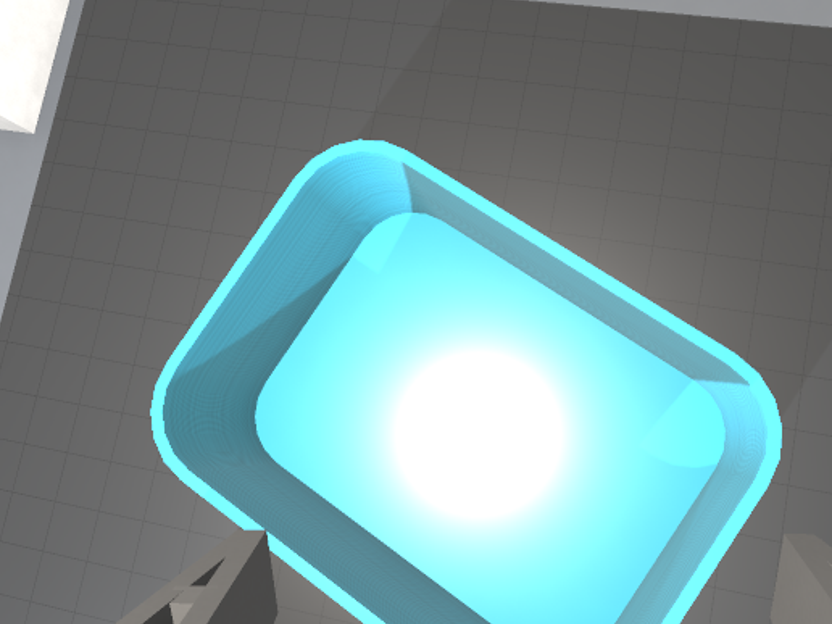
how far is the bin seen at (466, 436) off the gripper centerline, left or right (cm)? left 2.2 centimetres
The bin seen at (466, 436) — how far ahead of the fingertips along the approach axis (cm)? 20.7 centimetres
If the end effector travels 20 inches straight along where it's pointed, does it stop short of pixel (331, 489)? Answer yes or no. no
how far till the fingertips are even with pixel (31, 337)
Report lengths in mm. 258 millimetres
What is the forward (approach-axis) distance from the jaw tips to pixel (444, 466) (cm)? 20.1 centimetres
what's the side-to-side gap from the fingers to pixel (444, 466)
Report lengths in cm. left 3.3 centimetres
